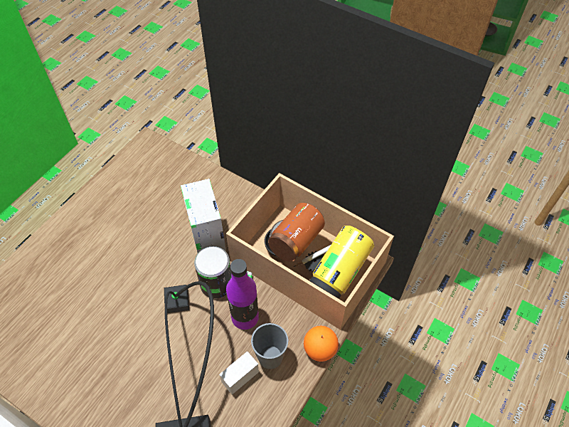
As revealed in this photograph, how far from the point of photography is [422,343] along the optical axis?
1.995 meters

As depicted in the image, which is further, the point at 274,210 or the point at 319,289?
the point at 274,210

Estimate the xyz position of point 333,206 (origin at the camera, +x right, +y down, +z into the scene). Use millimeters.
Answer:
(108, -17, 1270)

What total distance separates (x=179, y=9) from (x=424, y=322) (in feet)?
6.747

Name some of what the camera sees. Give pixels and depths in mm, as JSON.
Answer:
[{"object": "box", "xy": [203, 215], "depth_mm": 1187}, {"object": "jar", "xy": [342, 261], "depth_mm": 1164}]

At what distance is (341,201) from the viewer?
181.9 cm

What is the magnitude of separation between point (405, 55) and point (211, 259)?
616 millimetres

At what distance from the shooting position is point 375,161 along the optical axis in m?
1.584

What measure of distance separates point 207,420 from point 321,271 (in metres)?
0.364

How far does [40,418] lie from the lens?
1.126m

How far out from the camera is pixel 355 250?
3.835 feet

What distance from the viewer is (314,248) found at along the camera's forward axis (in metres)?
1.342

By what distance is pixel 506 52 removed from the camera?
9.212 feet

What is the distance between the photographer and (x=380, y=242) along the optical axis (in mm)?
1262

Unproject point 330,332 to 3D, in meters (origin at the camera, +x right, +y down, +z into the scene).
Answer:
(0.094, 0.243, 1.165)

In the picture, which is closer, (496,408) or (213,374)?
(213,374)

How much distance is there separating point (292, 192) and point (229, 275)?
251mm

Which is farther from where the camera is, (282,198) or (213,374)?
(282,198)
